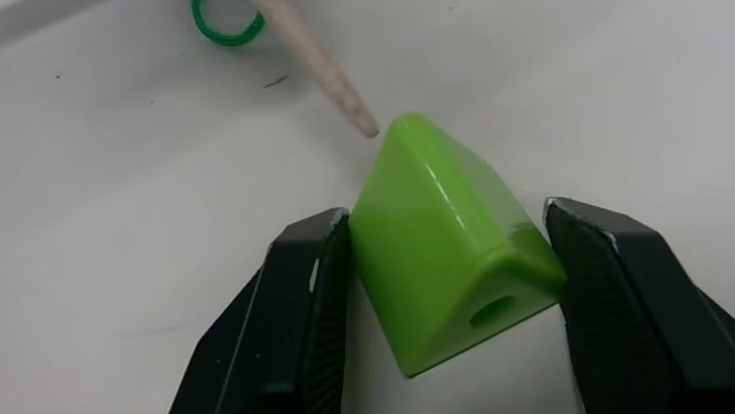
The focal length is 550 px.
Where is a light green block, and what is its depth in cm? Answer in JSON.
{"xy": [447, 244], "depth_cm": 7.5}
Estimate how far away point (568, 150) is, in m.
0.108
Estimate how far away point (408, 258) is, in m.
0.082
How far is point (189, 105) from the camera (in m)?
0.120
